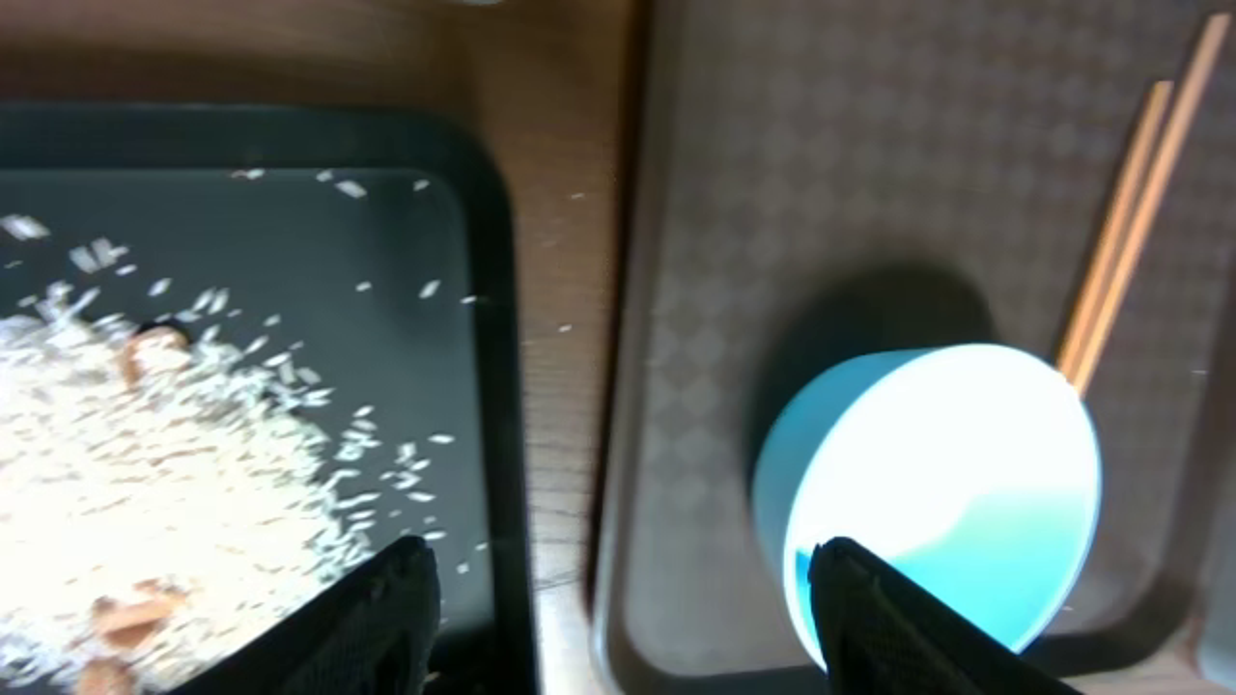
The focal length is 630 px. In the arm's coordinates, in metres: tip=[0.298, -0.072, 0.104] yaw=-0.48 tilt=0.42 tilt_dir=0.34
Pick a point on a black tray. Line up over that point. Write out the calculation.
Black tray: at (112, 170)
Spot straight below the gripper: (528, 420)
Error right in the picture ≈ -0.103 m
Error up in the picture ≈ 0.068 m
Picture right, in the arm's axes = (cos(yaw), sin(yaw)) = (cos(-0.48), sin(-0.48)) = (0.887, -0.462)
Picture up, in the arm's axes = (-sin(yaw), cos(yaw)) = (0.462, 0.887)
Move = error right × picture right + error up × picture up = -0.103 × (0.887, -0.462) + 0.068 × (0.462, 0.887) = (-0.060, 0.108) m
New position = tip + move = (0.298, -0.072) + (-0.060, 0.108) = (0.238, 0.036) m
Distance to move = √((-0.060)² + 0.108²) = 0.124 m
Lined up before the move (within 0.02 m)? 0.124 ≥ 0.02, so no
